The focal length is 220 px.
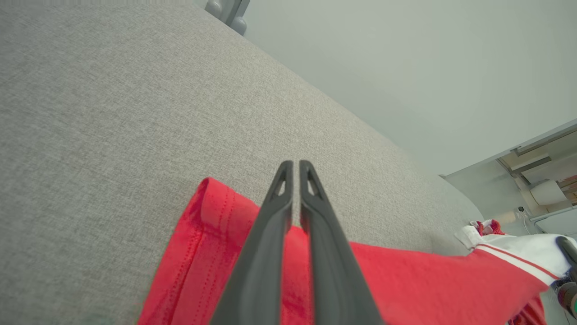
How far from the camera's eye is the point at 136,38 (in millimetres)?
188

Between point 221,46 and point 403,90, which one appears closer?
point 221,46

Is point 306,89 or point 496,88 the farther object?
point 496,88

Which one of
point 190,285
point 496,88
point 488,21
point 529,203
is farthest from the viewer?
point 529,203

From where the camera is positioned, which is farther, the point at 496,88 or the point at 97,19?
the point at 496,88

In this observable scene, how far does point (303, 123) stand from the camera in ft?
0.86

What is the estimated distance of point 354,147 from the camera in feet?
0.99

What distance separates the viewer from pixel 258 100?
23.6cm

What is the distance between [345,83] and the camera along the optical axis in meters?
0.62

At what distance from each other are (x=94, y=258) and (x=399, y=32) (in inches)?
25.03

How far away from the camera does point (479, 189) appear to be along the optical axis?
1.90 meters

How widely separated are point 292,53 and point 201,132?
0.49 metres

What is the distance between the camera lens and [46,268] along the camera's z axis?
0.321 ft

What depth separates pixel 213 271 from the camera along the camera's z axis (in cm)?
13.2

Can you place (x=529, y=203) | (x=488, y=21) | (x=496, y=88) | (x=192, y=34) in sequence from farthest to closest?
(x=529, y=203), (x=496, y=88), (x=488, y=21), (x=192, y=34)

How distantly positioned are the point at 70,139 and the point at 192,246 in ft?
0.32

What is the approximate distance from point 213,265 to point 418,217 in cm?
28.2

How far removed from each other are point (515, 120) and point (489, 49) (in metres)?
0.26

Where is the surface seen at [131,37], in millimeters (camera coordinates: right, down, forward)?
(-136, -101, 185)

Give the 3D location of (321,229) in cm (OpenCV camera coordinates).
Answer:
(1.0, 2.4, 7.1)

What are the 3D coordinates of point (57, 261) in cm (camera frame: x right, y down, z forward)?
(-11.4, 5.2, 10.1)

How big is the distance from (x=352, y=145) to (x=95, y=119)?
26.8 centimetres

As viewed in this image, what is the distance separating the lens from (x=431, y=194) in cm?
37.5
